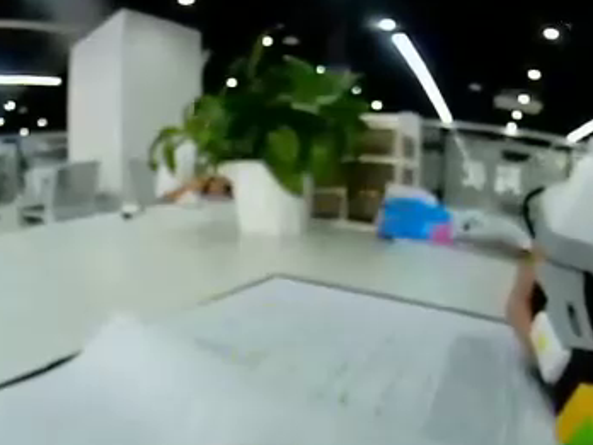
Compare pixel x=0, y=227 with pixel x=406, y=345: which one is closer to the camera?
Pixel x=406, y=345
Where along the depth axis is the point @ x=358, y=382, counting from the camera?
About 18.4cm
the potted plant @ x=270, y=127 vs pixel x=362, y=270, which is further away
The potted plant @ x=270, y=127
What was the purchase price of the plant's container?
The price of the container cannot be determined from the photo.
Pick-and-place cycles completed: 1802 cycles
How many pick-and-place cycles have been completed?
1802 cycles
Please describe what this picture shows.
The picture shows a blurry indoor space with a pale tabletop in the foreground, a leafy green plant in a white pot, a blue and pink item, and bright lights on a dark ceiling.
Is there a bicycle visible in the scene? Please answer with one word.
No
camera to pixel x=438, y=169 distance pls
About 543.8cm
